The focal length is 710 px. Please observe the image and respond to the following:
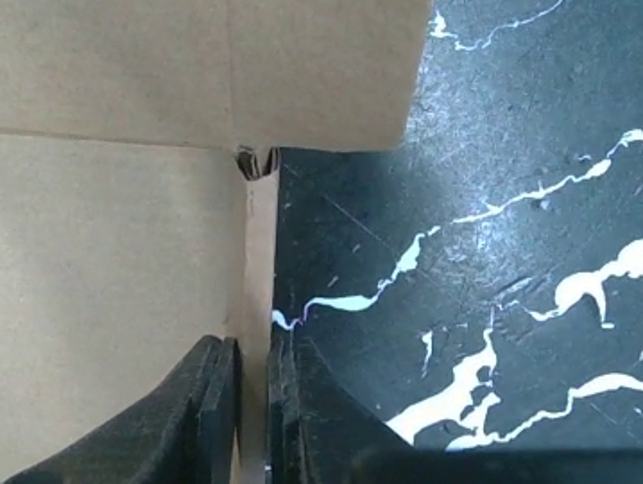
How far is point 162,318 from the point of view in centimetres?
15.9

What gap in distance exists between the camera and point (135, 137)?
146 mm

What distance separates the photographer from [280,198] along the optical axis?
156mm

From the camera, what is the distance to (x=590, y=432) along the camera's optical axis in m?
0.172

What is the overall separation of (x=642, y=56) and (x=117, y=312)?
125mm

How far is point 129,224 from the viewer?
0.153 metres

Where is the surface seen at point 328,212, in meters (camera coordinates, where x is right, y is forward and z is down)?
(0.001, 0.157, -0.006)

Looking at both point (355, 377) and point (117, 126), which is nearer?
point (117, 126)

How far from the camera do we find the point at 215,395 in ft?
0.379

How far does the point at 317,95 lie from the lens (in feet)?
0.479

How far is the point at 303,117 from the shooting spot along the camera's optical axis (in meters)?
0.147

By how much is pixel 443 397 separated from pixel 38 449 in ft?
0.327

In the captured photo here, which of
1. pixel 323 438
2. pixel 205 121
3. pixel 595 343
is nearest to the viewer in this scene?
pixel 323 438

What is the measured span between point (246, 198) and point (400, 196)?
0.034 meters

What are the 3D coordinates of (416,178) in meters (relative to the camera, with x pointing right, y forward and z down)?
(0.020, 0.155, -0.014)

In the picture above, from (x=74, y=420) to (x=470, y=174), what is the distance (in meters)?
0.109

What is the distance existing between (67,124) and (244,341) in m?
0.059

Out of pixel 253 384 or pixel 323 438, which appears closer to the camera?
pixel 323 438

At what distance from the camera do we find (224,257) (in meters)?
0.155

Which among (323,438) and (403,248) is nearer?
(323,438)

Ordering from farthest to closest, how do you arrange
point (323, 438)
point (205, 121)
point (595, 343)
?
point (595, 343), point (205, 121), point (323, 438)

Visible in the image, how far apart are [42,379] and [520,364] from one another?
113 millimetres

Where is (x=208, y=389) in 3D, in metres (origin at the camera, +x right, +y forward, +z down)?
(-0.019, 0.116, 0.024)
